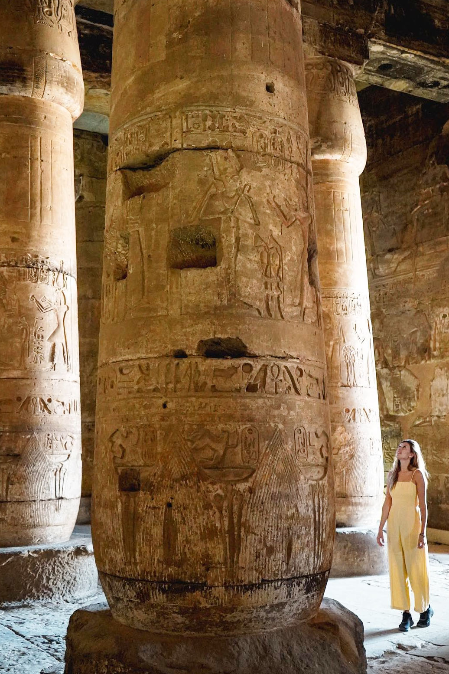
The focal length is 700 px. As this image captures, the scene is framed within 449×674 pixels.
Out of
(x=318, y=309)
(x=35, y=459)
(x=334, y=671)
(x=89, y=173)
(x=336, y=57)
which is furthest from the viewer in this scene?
(x=89, y=173)

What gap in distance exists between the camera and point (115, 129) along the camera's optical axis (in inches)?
138

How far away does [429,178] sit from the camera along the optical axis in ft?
31.3

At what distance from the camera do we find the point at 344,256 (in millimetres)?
7023

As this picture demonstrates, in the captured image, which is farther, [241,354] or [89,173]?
[89,173]

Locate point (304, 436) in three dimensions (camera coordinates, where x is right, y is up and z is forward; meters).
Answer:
(0.35, -0.44, 3.08)

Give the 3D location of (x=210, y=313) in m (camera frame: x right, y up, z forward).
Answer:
(-0.06, 0.10, 3.06)

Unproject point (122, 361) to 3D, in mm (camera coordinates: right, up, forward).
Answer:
(-465, -110, 3188)

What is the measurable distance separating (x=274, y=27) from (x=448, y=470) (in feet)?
22.1

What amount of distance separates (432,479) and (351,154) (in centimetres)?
438

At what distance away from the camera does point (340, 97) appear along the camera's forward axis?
732cm

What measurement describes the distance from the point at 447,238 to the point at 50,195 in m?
5.45

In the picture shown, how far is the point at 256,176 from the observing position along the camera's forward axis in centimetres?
318

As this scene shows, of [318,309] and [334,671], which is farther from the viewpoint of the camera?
[318,309]

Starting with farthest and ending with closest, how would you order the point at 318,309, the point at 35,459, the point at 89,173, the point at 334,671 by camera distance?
the point at 89,173 → the point at 35,459 → the point at 318,309 → the point at 334,671

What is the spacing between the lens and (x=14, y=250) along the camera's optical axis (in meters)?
5.71

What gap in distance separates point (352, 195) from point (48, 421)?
3.83 m

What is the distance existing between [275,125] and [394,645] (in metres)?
3.12

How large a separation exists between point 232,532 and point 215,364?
0.71 m

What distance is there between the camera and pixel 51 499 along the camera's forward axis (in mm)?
5594

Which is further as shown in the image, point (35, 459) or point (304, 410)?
point (35, 459)

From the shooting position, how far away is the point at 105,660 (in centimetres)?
283

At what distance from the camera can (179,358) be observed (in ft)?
9.93
